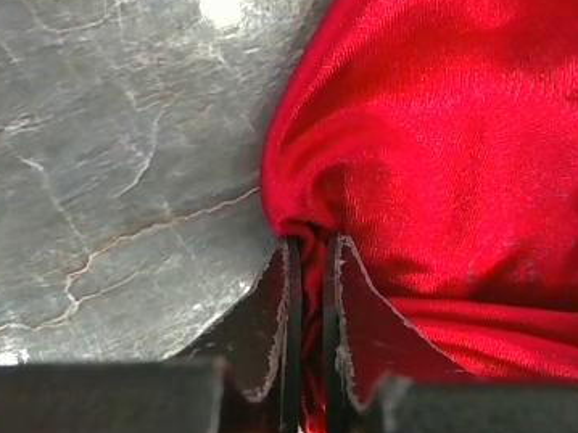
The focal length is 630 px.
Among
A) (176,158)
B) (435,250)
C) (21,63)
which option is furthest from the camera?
(435,250)

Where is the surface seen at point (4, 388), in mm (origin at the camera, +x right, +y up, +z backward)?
(-15, -9, -35)

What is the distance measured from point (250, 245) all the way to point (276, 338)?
2.47 inches

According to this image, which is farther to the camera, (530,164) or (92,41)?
(530,164)

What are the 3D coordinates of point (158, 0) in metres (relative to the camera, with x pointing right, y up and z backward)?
(-0.024, 0.039, -0.114)

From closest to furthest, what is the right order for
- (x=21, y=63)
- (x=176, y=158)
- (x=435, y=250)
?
(x=21, y=63), (x=176, y=158), (x=435, y=250)

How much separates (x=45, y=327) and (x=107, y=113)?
0.050 meters

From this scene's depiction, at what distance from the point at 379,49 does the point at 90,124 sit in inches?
2.40

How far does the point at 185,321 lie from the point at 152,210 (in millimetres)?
32

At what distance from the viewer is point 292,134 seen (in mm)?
135

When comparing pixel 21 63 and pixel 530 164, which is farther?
pixel 530 164

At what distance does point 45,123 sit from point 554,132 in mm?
126

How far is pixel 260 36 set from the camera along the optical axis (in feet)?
0.409

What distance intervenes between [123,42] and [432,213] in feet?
0.280

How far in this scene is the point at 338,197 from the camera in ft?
0.479

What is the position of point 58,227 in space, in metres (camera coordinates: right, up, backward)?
(-0.046, -0.002, -0.128)

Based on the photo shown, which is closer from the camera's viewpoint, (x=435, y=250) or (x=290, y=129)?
(x=290, y=129)

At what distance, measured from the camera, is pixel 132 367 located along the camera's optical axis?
1.41 inches

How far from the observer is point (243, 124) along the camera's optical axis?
13.3 cm

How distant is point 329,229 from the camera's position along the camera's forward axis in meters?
0.147

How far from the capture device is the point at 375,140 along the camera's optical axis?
14.1cm

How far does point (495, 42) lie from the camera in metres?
0.145

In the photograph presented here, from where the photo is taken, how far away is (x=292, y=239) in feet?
0.462
